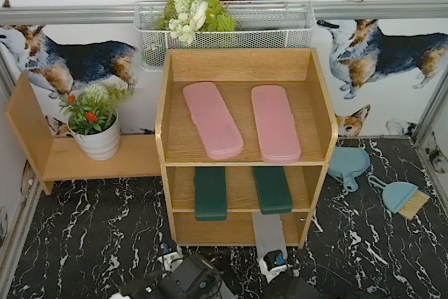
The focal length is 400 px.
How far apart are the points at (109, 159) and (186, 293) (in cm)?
57.7
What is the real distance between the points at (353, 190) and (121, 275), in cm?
64.1
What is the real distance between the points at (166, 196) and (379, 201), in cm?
61.0
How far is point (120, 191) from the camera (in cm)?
112.9
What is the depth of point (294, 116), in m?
0.821
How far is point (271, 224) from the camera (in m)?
1.007
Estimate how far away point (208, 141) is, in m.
0.777
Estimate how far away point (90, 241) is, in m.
1.024
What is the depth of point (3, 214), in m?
1.076
